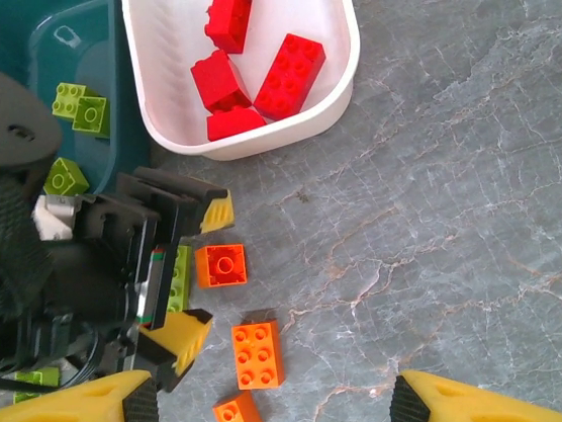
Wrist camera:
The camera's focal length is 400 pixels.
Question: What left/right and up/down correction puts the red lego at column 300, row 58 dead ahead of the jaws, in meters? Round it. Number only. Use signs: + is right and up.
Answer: 0.02, 0.07

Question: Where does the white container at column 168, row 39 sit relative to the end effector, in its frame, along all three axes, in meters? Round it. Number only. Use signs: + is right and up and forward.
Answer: -0.09, 0.08, 0.32

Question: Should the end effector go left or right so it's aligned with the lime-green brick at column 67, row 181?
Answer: left

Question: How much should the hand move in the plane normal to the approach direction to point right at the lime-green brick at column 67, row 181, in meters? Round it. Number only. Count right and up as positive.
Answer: -0.19, -0.04

